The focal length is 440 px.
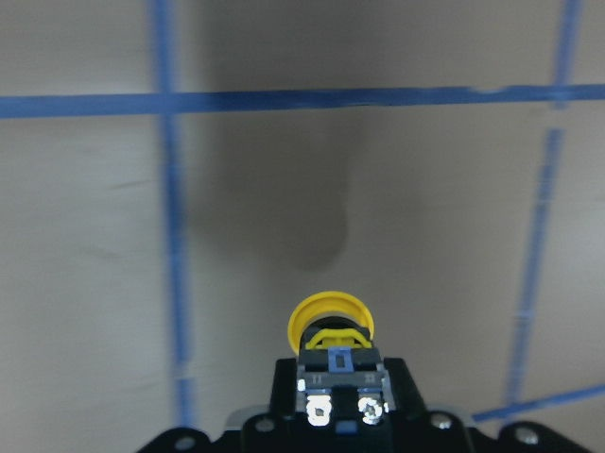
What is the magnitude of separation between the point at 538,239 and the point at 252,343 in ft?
0.630

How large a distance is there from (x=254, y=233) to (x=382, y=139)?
89 mm

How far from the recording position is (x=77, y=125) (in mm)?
217

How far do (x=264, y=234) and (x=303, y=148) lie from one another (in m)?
0.053

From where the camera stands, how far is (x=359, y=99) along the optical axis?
0.239 meters

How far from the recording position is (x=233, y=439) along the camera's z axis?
0.105 m

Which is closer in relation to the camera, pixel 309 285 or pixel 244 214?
pixel 244 214

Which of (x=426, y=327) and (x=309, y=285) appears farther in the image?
(x=426, y=327)

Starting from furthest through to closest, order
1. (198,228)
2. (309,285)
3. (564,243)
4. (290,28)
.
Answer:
1. (564,243)
2. (309,285)
3. (198,228)
4. (290,28)

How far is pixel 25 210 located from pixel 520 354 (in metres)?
0.318

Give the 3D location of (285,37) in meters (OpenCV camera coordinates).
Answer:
(-0.013, -0.096, 0.224)

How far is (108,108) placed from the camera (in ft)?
0.714

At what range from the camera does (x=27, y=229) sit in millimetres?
226

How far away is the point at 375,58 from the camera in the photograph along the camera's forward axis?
235 millimetres

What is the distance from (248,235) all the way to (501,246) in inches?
6.28

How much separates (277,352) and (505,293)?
0.505 feet

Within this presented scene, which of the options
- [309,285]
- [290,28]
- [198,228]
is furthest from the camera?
[309,285]

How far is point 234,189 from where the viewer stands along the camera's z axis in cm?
24.0

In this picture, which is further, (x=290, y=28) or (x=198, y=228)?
(x=198, y=228)

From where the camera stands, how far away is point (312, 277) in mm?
264

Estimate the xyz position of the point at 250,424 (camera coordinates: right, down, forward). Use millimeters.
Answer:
(-14, 48, 107)

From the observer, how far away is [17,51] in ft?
0.671

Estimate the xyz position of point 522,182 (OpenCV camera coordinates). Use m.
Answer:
(0.129, -0.027, 0.269)
